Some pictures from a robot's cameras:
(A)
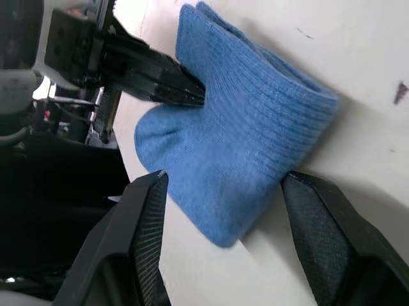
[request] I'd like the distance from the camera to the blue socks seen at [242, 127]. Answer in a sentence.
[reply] Relative to the camera, the blue socks seen at [242, 127] sit at a depth of 10 cm.
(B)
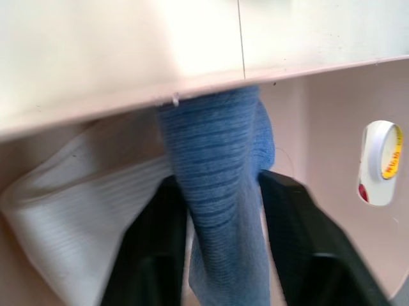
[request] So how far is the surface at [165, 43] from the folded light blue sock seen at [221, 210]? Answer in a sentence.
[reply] The vector from the surface at [165, 43] to the folded light blue sock seen at [221, 210] has a length of 11 cm.
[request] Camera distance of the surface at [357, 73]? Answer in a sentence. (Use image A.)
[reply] The surface at [357, 73] lies at roughly 9 cm from the camera.
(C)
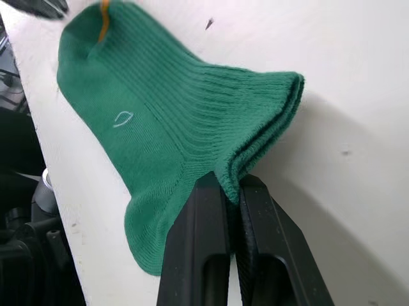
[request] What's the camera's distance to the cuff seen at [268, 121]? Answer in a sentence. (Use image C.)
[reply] The distance between the lens and the cuff seen at [268, 121] is 8 cm.
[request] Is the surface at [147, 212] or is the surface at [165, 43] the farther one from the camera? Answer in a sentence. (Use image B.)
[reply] For the surface at [147, 212] versus the surface at [165, 43], the deeper object is the surface at [165, 43].
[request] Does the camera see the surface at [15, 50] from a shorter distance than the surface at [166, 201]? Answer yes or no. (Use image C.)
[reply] No.
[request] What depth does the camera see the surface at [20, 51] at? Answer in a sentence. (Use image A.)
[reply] The camera sees the surface at [20, 51] at a depth of 13 cm.
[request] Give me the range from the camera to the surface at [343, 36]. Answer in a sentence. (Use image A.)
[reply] Measured from the camera, the surface at [343, 36] is 9 cm away.
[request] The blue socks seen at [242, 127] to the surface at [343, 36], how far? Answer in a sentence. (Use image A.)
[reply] In the real scene, the blue socks seen at [242, 127] and the surface at [343, 36] are separated by 5 cm, point to point.
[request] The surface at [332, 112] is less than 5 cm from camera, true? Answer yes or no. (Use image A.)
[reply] No.
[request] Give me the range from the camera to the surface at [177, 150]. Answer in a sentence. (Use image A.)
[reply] The surface at [177, 150] sits 15 cm from the camera.
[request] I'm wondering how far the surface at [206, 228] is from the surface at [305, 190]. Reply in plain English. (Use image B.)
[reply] Straight-line distance, the surface at [305, 190] to the surface at [206, 228]: 3 cm.
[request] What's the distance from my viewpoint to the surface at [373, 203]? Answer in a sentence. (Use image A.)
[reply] As far as I can tell, the surface at [373, 203] is 8 cm from the camera.
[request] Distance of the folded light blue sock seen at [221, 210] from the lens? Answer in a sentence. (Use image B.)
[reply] Along the camera's viewing axis, the folded light blue sock seen at [221, 210] is 7 cm out.
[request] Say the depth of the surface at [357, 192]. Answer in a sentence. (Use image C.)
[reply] The camera's distance to the surface at [357, 192] comes out to 9 cm.
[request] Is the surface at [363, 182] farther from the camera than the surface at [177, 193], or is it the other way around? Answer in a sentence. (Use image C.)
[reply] Of the surface at [363, 182] and the surface at [177, 193], the one sitting further away is the surface at [177, 193].
